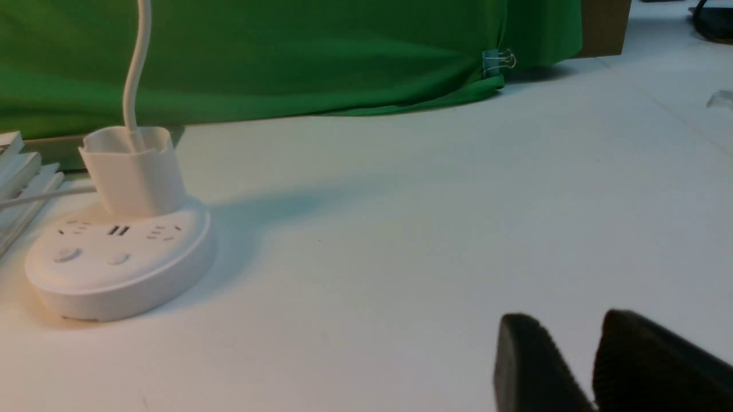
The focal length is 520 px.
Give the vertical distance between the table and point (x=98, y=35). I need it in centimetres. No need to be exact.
It's 11 cm up.
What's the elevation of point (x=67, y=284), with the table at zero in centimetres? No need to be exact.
It's 3 cm up.
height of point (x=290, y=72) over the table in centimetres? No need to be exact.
It's 5 cm up.
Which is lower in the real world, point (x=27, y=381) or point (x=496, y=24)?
Point (x=27, y=381) is lower.
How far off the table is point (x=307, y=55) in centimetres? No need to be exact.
Its height is 7 cm.
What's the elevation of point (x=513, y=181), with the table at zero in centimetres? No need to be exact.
It's 0 cm up.
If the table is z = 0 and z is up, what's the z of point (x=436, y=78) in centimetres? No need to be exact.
Its height is 3 cm.
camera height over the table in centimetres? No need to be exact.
It's 25 cm up.
